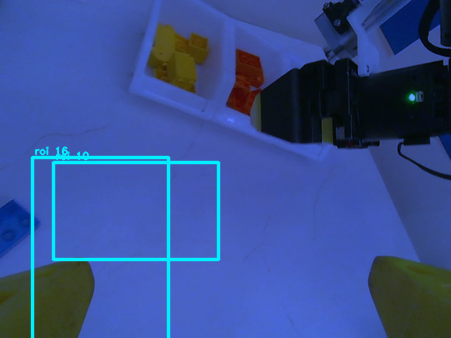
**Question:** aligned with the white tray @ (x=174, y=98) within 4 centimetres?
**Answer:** no

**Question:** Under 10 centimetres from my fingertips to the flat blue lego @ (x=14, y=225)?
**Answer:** no

